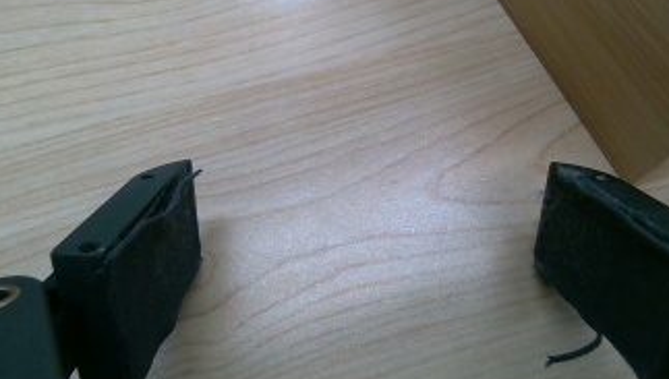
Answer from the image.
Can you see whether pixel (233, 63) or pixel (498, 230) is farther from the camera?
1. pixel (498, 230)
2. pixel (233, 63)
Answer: 2
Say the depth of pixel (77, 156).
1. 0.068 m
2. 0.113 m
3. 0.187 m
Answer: 2
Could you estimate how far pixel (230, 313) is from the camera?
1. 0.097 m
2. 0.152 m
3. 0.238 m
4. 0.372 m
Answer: 1
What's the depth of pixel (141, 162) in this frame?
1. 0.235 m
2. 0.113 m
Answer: 2
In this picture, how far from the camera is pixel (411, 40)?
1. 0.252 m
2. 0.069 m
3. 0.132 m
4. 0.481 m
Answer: 3
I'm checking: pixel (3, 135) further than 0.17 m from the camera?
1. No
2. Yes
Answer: 1
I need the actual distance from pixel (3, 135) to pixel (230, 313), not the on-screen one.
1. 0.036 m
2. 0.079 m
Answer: 2
